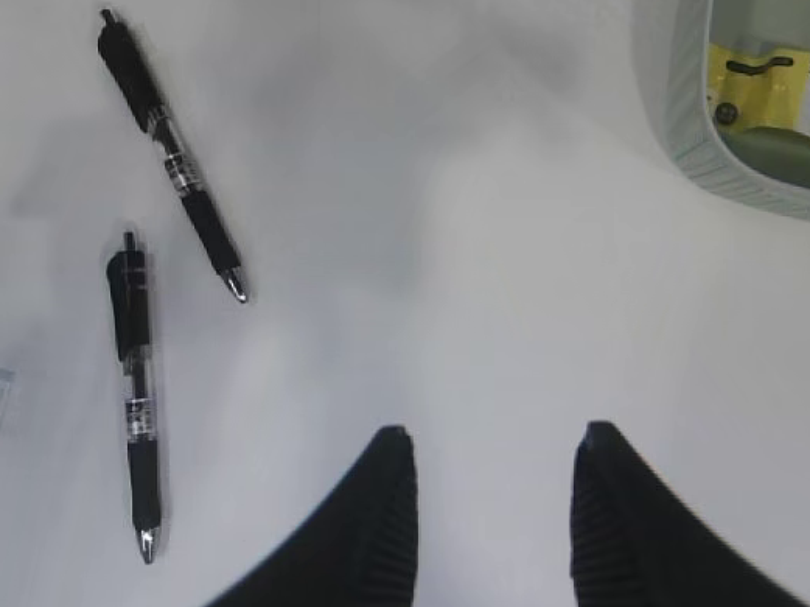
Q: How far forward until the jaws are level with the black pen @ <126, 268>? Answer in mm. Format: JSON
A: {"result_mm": 221}
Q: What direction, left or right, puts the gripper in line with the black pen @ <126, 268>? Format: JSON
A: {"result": "left"}
